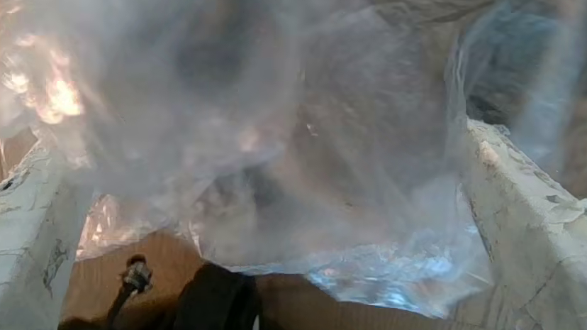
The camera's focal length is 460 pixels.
### Say whether the spot at <89, 310> sits closer to the lens than the spot at <198, 301> does.
No

### Tell me how far into the scene the spot at <236, 291> sits, measured from the camera. No need to be exact. Spell it out.
Four hundred eighty-nine millimetres

### what is distance of the spot at <576, 85> to the camera
No need to be exact. Spell it out.
Four hundred twenty millimetres

### Quick sanity check: the spot at <183, 280> more than 300 millimetres out from the camera?
Yes

### In this picture, how far from the camera is the spot at <92, 312>? No need to be exact. Spell it out.
Six hundred sixty-three millimetres

### Report the depth value at the spot at <203, 328>. No need to be exact. Spell it out.
Four hundred fifty-one millimetres

### What's the straight distance from the spot at <203, 328> over to the spot at <92, 312>? No need to be exact. Spell it out.
Three hundred eight millimetres

